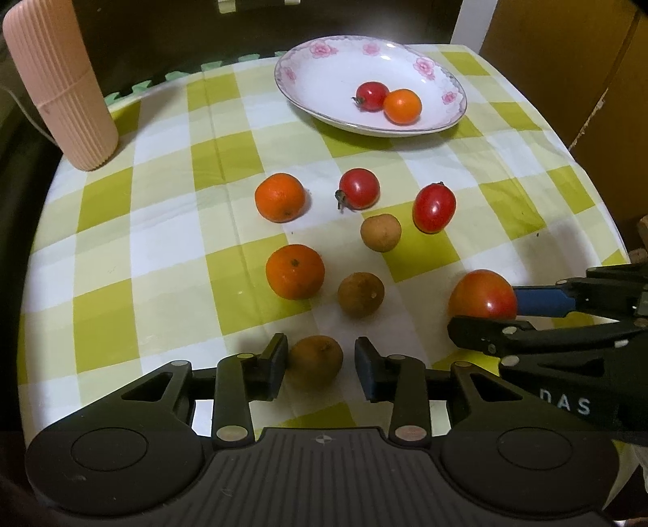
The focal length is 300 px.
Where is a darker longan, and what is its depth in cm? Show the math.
Pixel: (360, 293)
Endpoints: (339, 306), (382, 282)
Span in pixels = √((382 − 339)² + (306 − 282)²) = 49 px
Actual span ≈ 2.7 cm
Distance from the camera = focal length × actual span ÷ span in pixels = 300 × 2.7 ÷ 49 = 16.5 cm
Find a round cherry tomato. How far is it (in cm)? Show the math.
Pixel: (359, 188)
Endpoints: (352, 169), (369, 208)
Span in pixels = √((369 − 352)² + (208 − 169)²) = 43 px
Actual span ≈ 2.9 cm
Distance from the camera = focal length × actual span ÷ span in pixels = 300 × 2.9 ÷ 43 = 20.2 cm
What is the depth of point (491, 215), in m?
0.22
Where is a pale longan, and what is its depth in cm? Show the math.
Pixel: (380, 232)
Endpoints: (362, 239), (401, 228)
Span in pixels = √((401 − 362)² + (239 − 228)²) = 41 px
Actual span ≈ 2.7 cm
Distance from the camera = focal length × actual span ÷ span in pixels = 300 × 2.7 ÷ 41 = 19.8 cm
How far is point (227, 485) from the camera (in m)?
0.04
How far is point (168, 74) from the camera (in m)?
0.28
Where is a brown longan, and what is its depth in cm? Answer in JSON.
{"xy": [314, 360], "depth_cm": 13.9}
